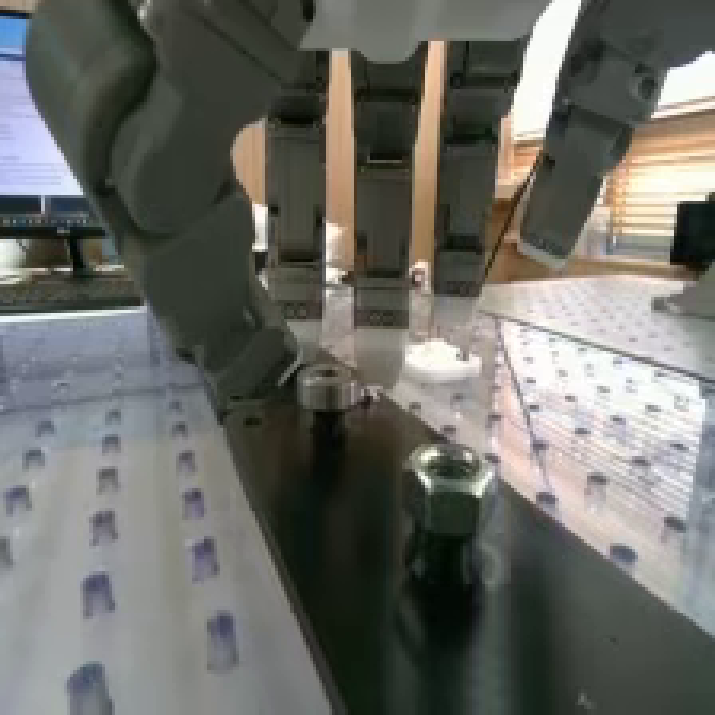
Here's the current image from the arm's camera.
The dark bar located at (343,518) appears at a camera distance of 12 centimeters.
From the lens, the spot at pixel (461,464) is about 10 centimeters away.
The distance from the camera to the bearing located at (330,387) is 15 centimeters.
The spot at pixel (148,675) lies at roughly 9 centimeters from the camera.
